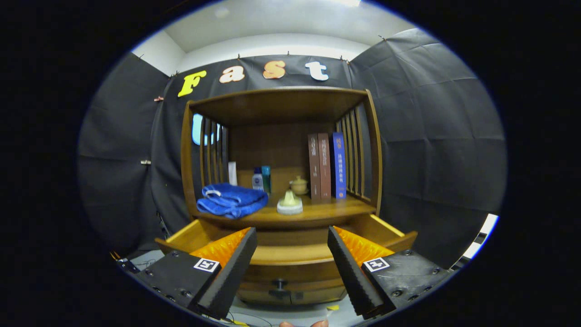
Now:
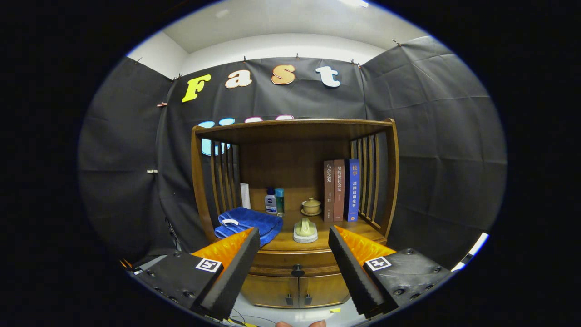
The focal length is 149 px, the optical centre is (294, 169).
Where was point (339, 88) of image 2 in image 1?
[327, 82]
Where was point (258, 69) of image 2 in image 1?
[251, 65]
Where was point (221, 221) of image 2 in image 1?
[204, 193]
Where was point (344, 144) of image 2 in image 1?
[330, 125]
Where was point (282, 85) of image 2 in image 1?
[273, 79]
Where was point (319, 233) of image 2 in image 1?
[305, 206]
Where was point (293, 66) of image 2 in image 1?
[284, 62]
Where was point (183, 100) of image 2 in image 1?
[179, 94]
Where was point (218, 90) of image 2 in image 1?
[212, 85]
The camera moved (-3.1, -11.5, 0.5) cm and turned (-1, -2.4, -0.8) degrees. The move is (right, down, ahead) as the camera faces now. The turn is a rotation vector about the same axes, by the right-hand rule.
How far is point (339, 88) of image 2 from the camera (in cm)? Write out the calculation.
Same point in image 1: (327, 82)
Lens distortion: too large to triangulate
Estimated depth ≈ 104.7 cm
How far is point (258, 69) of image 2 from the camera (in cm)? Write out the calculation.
Same point in image 1: (251, 65)
Lens distortion: too large to triangulate
Estimated depth ≈ 101.1 cm
